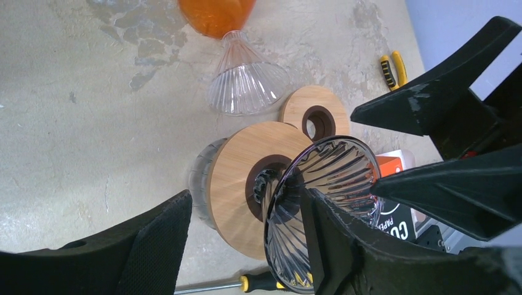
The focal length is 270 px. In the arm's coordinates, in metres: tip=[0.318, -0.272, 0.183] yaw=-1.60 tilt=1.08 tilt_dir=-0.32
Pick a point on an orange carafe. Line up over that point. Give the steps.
Orange carafe: at (216, 16)
Going straight down, the gripper lands at: (213, 192)
Gap right in the picture ≈ 0.015 m
Gap up in the picture ≈ 0.196 m
Picture right, in the arm's axes = (cos(yaw), sin(yaw)) = (cos(-1.60), sin(-1.60)) = (-0.029, -1.000)
Picture up, in the arm's axes = (-sin(yaw), cos(yaw)) = (1.000, -0.029)
Move = gap right × picture right + gap up × picture up = 0.015 × (-0.029, -1.000) + 0.196 × (1.000, -0.029) = (0.196, -0.021) m
Target = tip + move = (0.318, -0.272) + (0.196, -0.021) = (0.514, -0.293) m
Distance to move = √(0.196² + (-0.021)²) = 0.197 m
Lined up before the move (within 0.02 m)? 0.197 ≥ 0.02, so no
